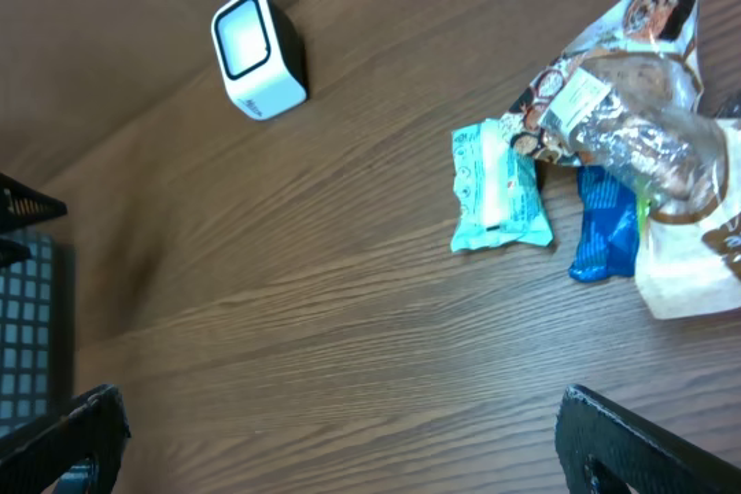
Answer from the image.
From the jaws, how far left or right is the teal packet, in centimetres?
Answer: Right: 13 cm
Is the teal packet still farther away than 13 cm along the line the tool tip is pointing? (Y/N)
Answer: Y
